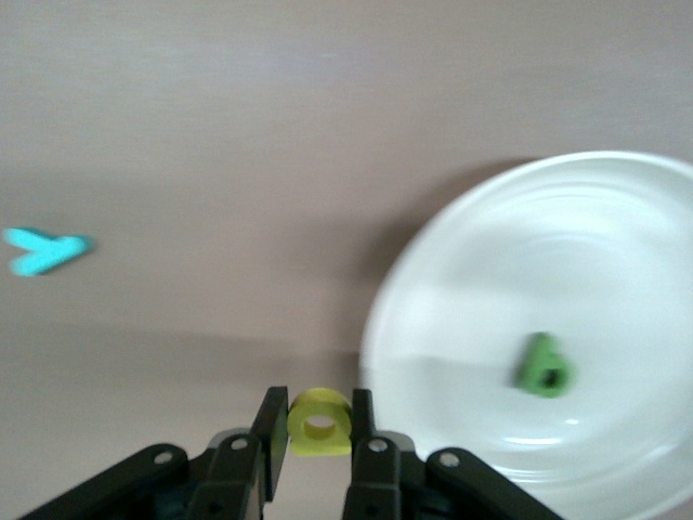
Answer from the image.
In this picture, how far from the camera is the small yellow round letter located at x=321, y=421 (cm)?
about 16.5 cm

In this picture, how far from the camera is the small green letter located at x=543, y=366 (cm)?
about 20.9 cm

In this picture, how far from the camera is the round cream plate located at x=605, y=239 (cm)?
about 20.2 cm

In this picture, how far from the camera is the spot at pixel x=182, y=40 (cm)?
about 18.3 cm

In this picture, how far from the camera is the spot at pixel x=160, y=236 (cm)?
about 20.4 cm

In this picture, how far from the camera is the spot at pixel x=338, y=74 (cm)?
about 18.7 cm

